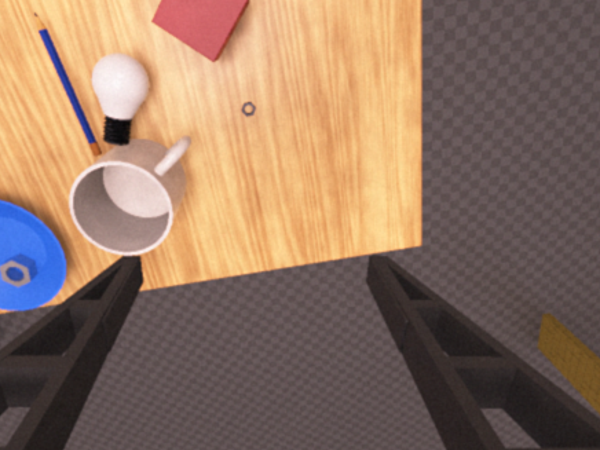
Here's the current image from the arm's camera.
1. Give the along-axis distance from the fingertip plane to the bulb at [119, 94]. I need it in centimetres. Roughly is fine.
25 cm
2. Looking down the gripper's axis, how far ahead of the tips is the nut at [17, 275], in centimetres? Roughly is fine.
29 cm
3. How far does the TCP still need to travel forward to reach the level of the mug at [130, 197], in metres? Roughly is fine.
0.30 m
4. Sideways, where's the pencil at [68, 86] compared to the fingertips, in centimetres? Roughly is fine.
Left 18 cm
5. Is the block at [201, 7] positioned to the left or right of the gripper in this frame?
Left
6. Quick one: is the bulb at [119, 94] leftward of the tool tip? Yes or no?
Yes
